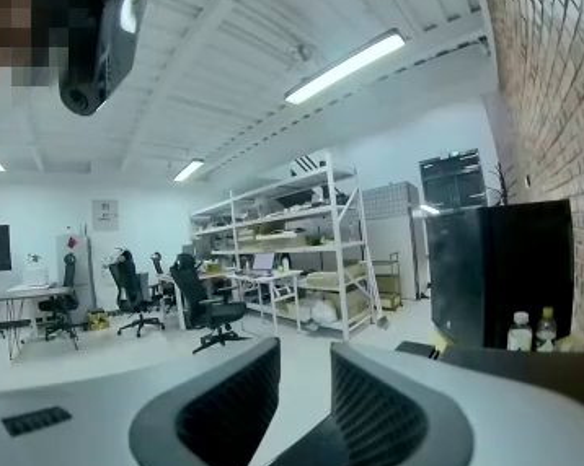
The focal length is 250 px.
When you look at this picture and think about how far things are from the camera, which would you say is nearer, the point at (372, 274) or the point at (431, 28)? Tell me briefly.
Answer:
Closer: the point at (431, 28)
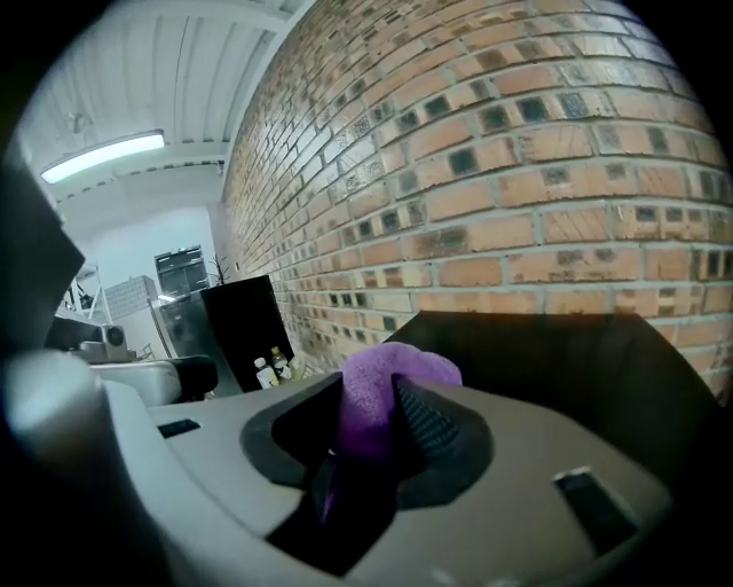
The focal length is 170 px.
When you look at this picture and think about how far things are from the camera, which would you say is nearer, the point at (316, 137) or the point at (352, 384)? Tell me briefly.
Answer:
Closer: the point at (352, 384)
